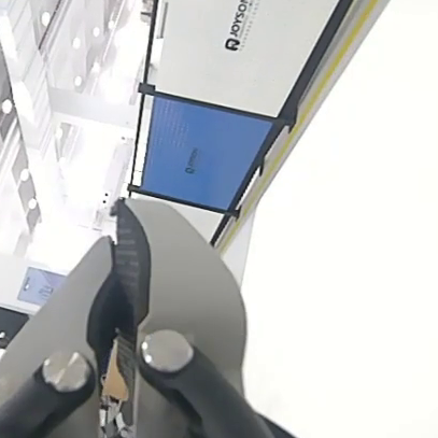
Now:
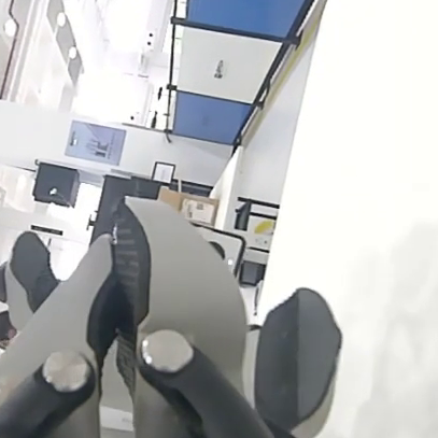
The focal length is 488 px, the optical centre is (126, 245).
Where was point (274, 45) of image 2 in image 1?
[218, 216]
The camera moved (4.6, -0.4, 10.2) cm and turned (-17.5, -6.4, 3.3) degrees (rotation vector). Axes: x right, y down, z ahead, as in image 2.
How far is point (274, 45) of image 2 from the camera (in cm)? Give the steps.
In image 1: (218, 216)
Lens distortion: small
Corrected for the turn = (218, 216) rotated by (17.5, 6.4, -3.3) degrees = (279, 48)
Parallax in x = 279 − 274 = 5 px, too small to triangulate
Estimated depth ≈ 360.2 cm
